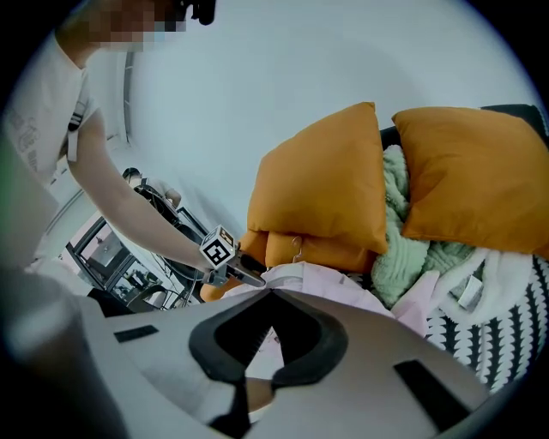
The depth of the point at (319, 270) is 30.5 centimetres.
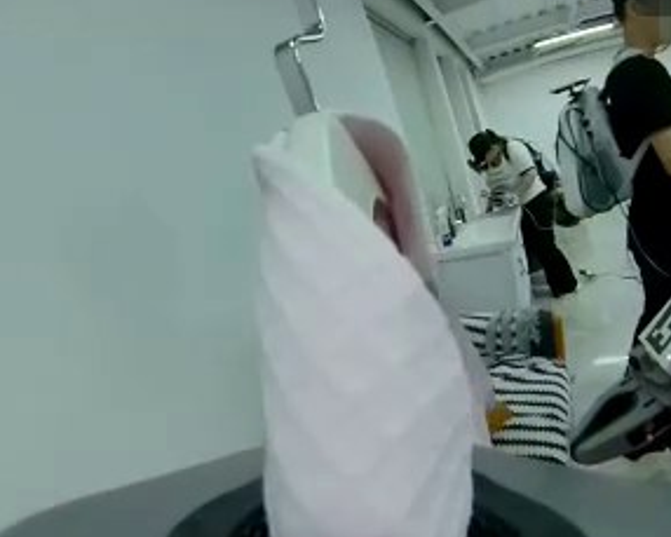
The depth of the point at (575, 31) is 375.2 centimetres.
